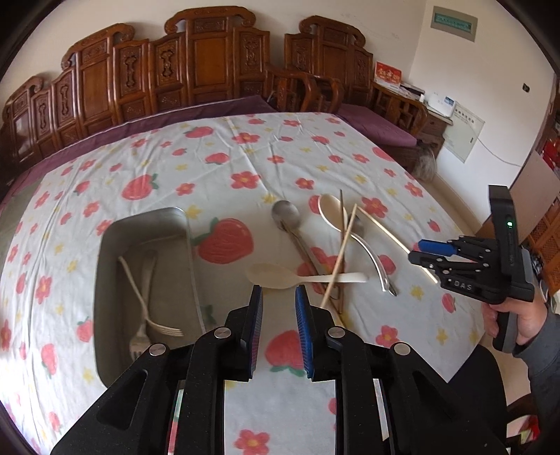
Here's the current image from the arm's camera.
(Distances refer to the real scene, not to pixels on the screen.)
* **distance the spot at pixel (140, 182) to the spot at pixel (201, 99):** 93 cm
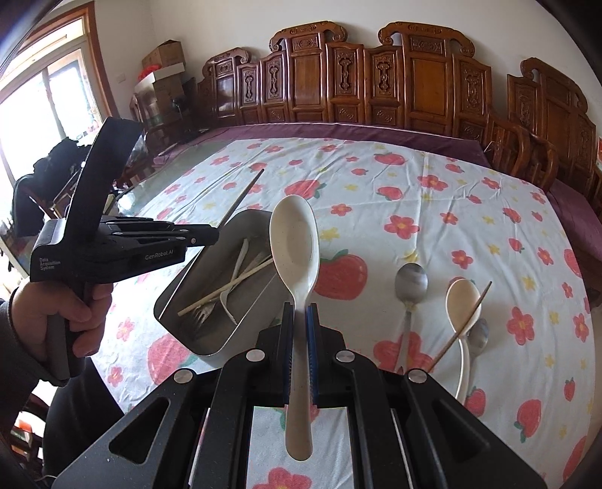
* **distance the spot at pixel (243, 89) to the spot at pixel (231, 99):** 15 cm
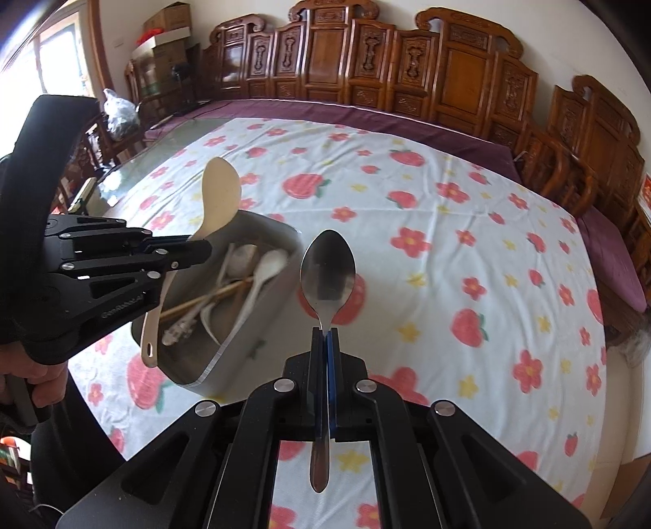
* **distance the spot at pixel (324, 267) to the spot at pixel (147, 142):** 183 cm
